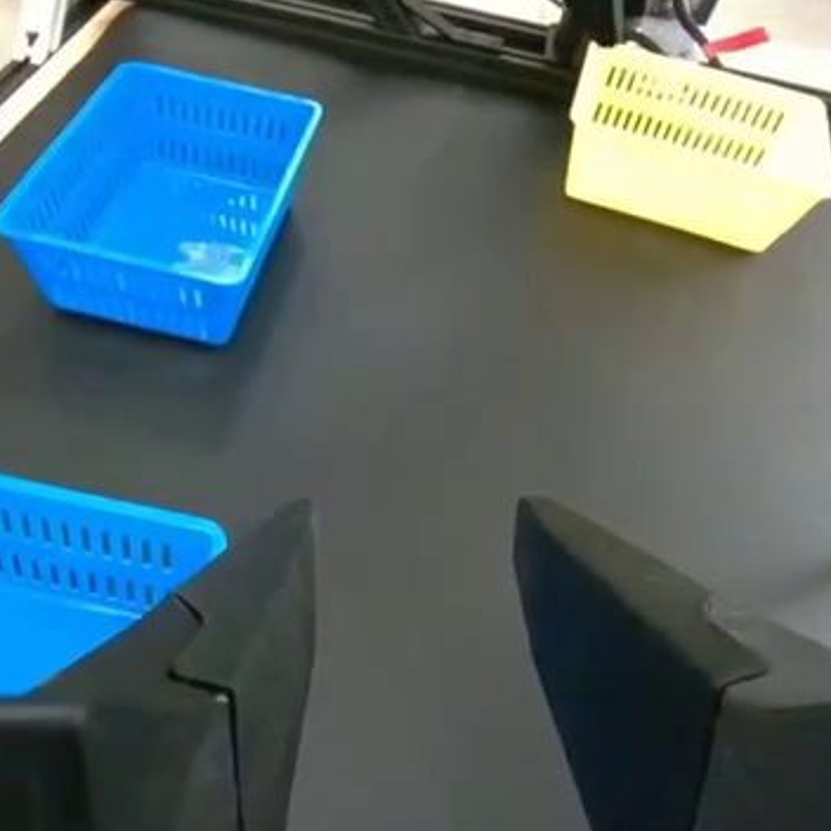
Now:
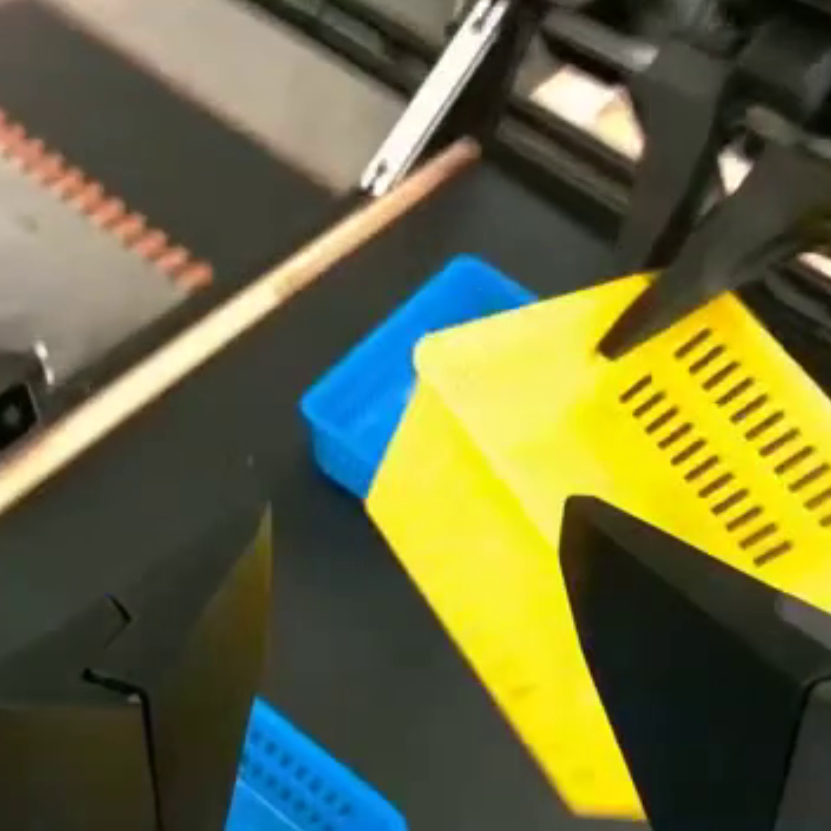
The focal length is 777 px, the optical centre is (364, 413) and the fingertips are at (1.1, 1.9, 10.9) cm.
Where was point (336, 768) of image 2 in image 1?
[158, 515]
